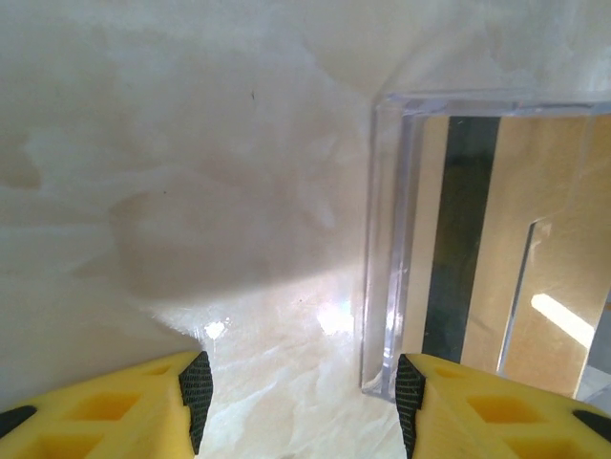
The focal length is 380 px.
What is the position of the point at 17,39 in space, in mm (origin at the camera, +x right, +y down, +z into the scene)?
(-42, -29, 56)

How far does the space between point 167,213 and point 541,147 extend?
0.12 metres

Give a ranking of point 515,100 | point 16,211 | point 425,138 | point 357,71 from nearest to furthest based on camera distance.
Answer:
point 16,211
point 357,71
point 425,138
point 515,100

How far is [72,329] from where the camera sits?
0.07m

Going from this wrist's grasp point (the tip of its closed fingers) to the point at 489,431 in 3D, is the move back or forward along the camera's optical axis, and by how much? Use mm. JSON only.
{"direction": "back", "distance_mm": 36}

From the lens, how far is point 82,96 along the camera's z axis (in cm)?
6.3

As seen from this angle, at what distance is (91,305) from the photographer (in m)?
0.07

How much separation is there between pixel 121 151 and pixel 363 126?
62mm

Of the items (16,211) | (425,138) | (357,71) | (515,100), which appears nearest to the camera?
(16,211)

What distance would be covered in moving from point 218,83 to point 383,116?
5.1 centimetres

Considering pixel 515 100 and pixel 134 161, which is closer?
pixel 134 161

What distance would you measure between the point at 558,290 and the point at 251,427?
10.8cm

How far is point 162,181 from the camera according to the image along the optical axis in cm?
7.5

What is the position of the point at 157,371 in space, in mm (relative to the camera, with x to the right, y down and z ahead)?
(-30, 29, 79)

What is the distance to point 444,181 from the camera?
132 mm

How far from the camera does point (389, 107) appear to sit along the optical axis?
0.352 feet

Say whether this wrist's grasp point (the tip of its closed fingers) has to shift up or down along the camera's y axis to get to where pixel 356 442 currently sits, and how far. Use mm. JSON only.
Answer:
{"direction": "down", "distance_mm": 50}

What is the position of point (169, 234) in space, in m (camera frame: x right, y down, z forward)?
(-0.027, 0.000, 0.079)

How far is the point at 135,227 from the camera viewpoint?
74mm

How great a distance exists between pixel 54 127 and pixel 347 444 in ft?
0.47

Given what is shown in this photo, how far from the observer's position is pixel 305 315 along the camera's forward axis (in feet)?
0.36

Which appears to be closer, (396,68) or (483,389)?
(483,389)

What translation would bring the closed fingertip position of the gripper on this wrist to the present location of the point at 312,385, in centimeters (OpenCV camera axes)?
(0.4, 1.6, 2.8)

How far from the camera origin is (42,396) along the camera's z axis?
0.223ft

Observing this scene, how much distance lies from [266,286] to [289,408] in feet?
0.15

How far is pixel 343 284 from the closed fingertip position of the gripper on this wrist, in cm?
3.2

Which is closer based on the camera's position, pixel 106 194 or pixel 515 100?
pixel 106 194
